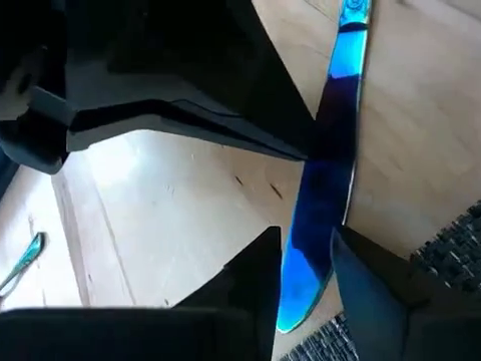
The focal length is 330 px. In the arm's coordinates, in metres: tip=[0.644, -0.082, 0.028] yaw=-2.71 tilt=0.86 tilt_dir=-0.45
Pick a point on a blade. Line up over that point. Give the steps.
Blade: pixel (328, 173)
Going straight down, the gripper lands at: (310, 241)
Gap right in the image ≈ 0.007 m
Gap up in the image ≈ 0.023 m
Image right, in the arm's axes = (cos(yaw), sin(yaw)) = (cos(-2.71), sin(-2.71)) = (-0.908, -0.418)
Image up, in the arm's axes = (-sin(yaw), cos(yaw)) = (0.418, -0.908)
Move = gap right × image right + gap up × image up = 0.007 × (-0.908, -0.418) + 0.023 × (0.418, -0.908) = (0.003, -0.024) m
Target = tip + move = (0.644, -0.082) + (0.003, -0.024) = (0.647, -0.106) m
Distance to move = √(0.003² + (-0.024)²) = 0.024 m
Lined up to begin with (within 0.02 m)? 0.024 ≥ 0.02, so no
